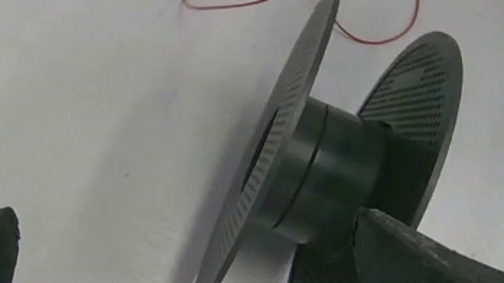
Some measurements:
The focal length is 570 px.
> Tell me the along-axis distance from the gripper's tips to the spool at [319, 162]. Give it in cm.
10.3 cm.
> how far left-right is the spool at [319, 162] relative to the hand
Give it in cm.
6.9 cm to the right.
